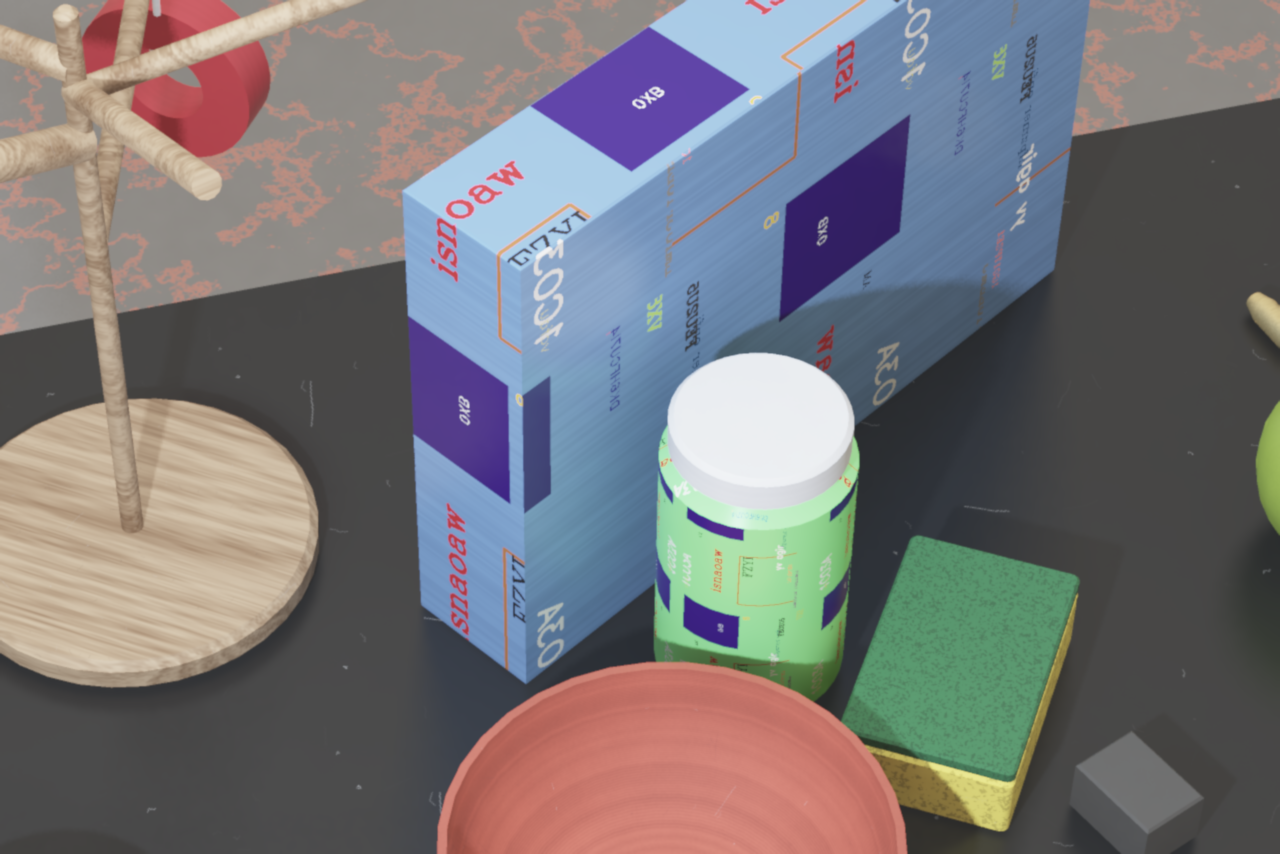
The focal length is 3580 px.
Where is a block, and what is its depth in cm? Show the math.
Location: (1136, 798)
Edges: (1089, 757), (1183, 844)
Span in pixels = sqrt((1183 - 1089)^2 + (844 - 757)^2) = 128 px
Real span ≈ 4.4 cm
Depth = focal length * real span / span in pixels = 3580 * 4.4 / 128 = 123.1 cm
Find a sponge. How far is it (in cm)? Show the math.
Location: (962, 678)
Edges: (868, 649), (1046, 709)
Span in pixels = sqrt((1046 - 868)^2 + (709 - 649)^2) = 188 px
Real span ≈ 6.5 cm
Depth = focal length * real span / span in pixels = 3580 * 6.5 / 188 = 123.8 cm
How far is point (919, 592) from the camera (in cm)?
127.3
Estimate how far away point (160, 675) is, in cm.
127.6
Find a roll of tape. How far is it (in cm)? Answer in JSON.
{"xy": [175, 103], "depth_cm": 135.2}
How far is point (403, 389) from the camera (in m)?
1.386
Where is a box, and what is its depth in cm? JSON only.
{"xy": [700, 252], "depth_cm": 121.6}
